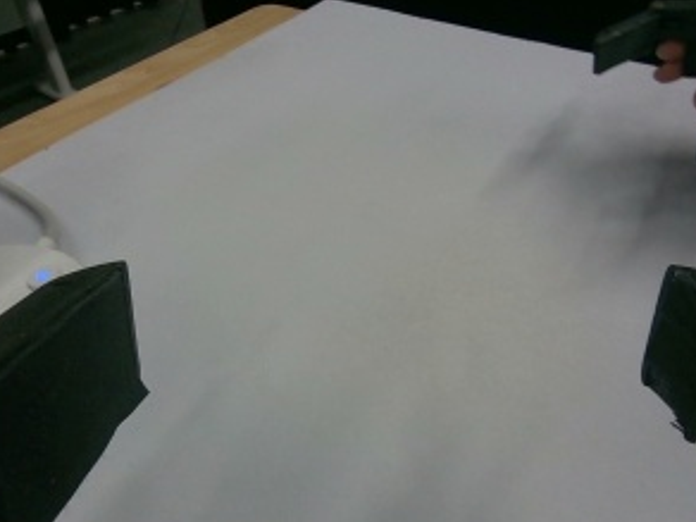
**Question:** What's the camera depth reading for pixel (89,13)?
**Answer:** 206.2 centimetres.

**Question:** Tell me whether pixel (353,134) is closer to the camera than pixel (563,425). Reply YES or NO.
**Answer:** NO.

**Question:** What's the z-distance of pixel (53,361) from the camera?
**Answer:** 6.7 centimetres.

